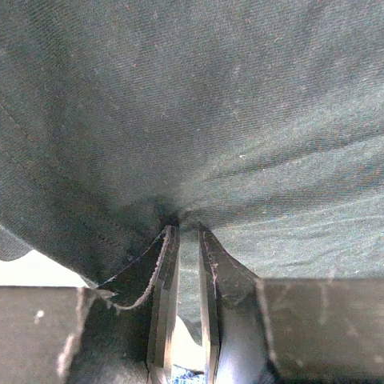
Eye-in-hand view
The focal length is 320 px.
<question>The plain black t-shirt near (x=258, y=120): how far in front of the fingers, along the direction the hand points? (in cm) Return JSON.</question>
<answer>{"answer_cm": 1.0}</answer>
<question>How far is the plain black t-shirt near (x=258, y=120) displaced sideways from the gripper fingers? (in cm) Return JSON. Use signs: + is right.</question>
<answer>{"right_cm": 2.6}</answer>
